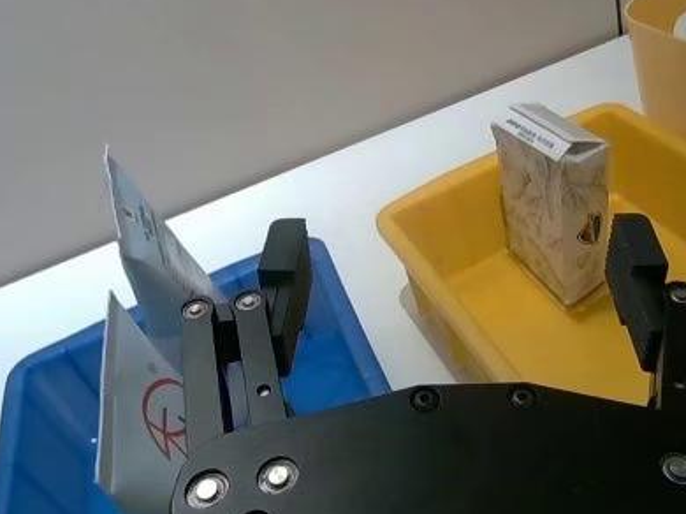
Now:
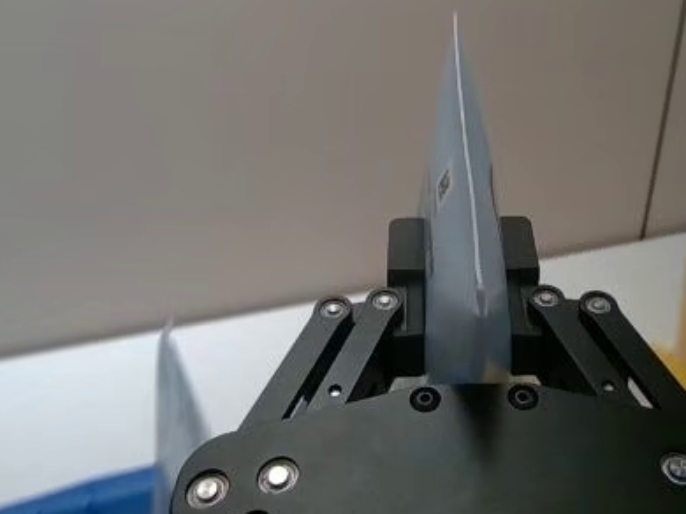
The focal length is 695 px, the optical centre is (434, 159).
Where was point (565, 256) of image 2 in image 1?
[544, 66]
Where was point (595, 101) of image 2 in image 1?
out of view
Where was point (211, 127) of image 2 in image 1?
[148, 0]
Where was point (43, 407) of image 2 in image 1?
[71, 286]
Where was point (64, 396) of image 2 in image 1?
[88, 275]
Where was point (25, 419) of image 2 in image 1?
[57, 298]
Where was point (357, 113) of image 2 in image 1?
out of view
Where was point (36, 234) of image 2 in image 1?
[19, 136]
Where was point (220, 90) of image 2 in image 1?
out of view
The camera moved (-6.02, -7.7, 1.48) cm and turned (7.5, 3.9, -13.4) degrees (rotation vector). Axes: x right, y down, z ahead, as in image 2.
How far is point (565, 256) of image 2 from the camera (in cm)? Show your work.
Same point in image 1: (544, 66)
Lens distortion: small
Corrected for the turn = (544, 66) rotated by (-7.5, -3.9, 13.4) degrees = (503, 179)
Disparity in y = 179 - 256 = -77 px
Pixels from centre = 179 - 159 = 20 px
Depth = (focal length × move down - pixels from centre × move ahead) / disparity = (695 × (-7.7) - 20 × 1.48) / (-77) = (-5351.5 - 29.6) / (-77) = -5381.1 / (-77) = 69.9 cm
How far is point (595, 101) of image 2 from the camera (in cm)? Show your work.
Same point in image 1: out of view, so can't triangulate
Depth ≈ 62.6 cm
